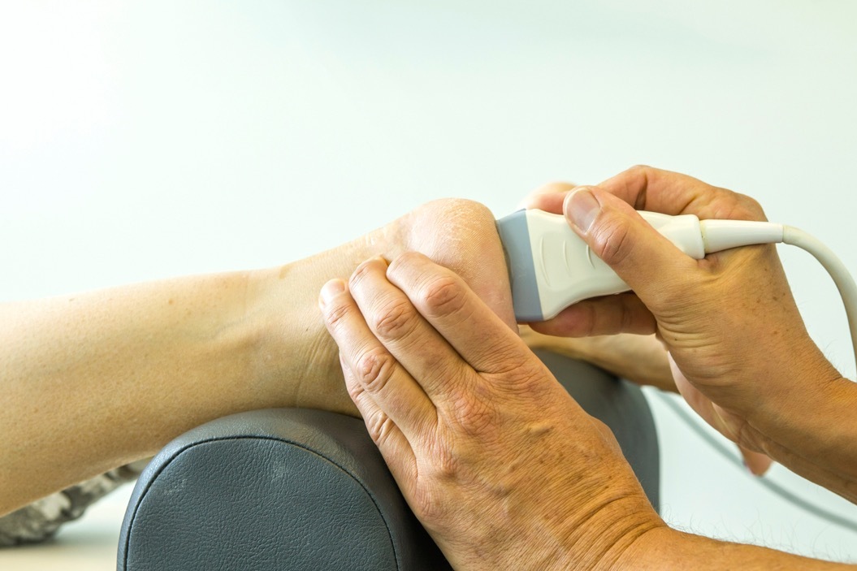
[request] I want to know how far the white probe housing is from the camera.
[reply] 0.547 meters
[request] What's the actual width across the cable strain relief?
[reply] 0.012 meters
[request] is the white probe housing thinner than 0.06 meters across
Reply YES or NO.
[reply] YES
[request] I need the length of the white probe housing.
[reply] 0.131 meters
